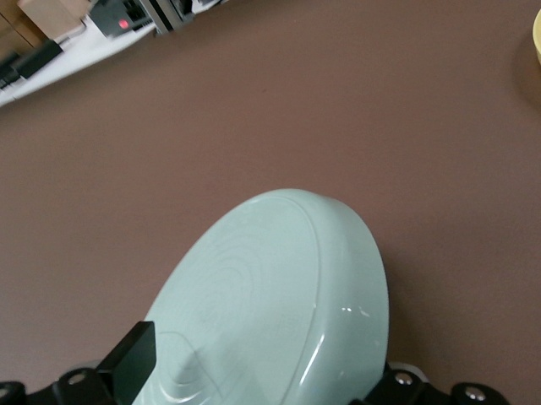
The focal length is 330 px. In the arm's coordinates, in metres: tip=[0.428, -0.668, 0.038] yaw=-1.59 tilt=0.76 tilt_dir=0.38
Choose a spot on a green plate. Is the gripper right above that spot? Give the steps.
Green plate: pixel (270, 313)
Going straight down, the gripper lands at: (252, 329)
Gap right in the picture: about 0.023 m
Gap up in the picture: about -0.003 m
Picture right, in the arm's axes = (cos(yaw), sin(yaw)) = (cos(-1.59), sin(-1.59)) = (-0.019, -1.000)
Picture up, in the arm's axes = (-sin(yaw), cos(yaw)) = (1.000, -0.019)
Move = gap right * picture right + gap up * picture up = 0.023 * (-0.019, -1.000) + (-0.003) * (1.000, -0.019) = (-0.003, -0.023) m
Goal = tip + move = (0.428, -0.668) + (-0.003, -0.023) = (0.425, -0.691) m
Distance to move = sqrt((-0.003)^2 + (-0.023)^2) = 0.023 m
Lined up (within 0.02 m)? 0.023 >= 0.02, so no
